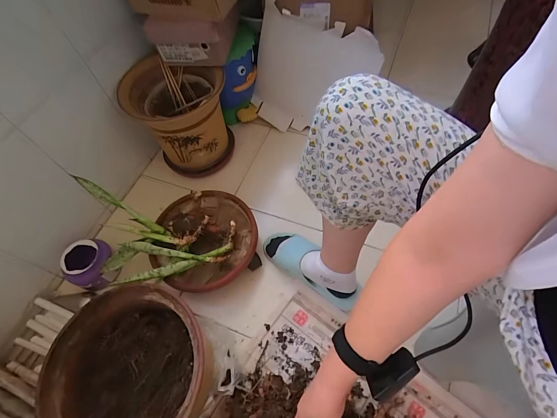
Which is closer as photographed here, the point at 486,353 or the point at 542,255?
the point at 542,255

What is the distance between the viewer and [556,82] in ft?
0.540

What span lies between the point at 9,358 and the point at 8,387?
0.134 metres

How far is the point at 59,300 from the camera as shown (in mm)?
732

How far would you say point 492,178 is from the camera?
0.221 m

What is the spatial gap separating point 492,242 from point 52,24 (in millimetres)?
811

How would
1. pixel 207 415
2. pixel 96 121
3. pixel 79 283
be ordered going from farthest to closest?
1. pixel 96 121
2. pixel 79 283
3. pixel 207 415

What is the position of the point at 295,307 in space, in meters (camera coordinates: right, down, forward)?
(0.040, 0.227, 0.704)

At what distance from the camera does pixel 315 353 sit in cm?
65.5

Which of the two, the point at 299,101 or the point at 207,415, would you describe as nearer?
the point at 207,415

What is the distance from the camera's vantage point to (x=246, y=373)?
0.639m

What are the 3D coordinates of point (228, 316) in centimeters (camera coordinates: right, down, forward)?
(-11.7, 24.9, 71.3)

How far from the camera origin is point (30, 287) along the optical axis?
0.721 metres

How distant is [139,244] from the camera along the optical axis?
68.9 cm

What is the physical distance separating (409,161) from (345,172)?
8.2 cm

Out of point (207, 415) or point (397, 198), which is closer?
point (397, 198)

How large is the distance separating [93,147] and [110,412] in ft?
2.196

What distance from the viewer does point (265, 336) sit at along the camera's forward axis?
2.228ft

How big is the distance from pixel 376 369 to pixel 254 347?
0.357 meters

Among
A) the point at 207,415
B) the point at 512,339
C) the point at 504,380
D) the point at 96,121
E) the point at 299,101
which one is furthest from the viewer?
the point at 299,101

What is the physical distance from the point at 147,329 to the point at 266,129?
0.681 metres

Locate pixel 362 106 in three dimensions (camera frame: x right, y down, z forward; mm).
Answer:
(100, -122, 365)

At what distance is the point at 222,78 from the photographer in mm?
817
